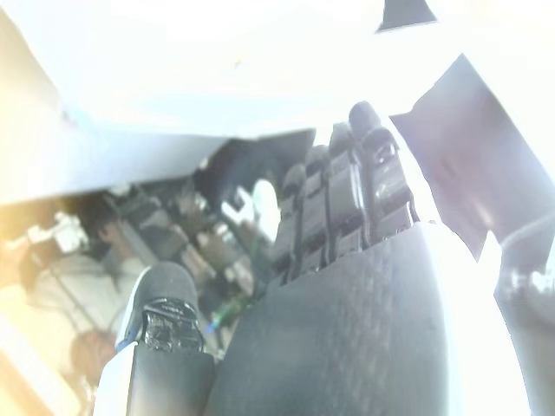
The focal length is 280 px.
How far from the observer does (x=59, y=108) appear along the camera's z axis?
1.021 feet

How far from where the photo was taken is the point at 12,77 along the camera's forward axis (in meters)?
0.24

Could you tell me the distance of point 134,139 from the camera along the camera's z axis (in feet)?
1.54

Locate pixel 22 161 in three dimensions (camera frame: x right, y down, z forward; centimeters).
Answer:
(-33.4, -7.3, 33.9)

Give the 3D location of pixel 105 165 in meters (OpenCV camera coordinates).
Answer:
(-0.321, -0.093, 0.477)

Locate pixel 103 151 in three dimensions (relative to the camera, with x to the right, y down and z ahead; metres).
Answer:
(-0.298, -0.108, 0.438)

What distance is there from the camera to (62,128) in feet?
1.11

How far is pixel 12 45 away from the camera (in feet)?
0.73

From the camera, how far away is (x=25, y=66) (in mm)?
243

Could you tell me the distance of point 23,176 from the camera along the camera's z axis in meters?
0.36

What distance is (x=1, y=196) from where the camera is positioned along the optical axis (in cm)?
36.5

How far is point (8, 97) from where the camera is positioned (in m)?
0.26
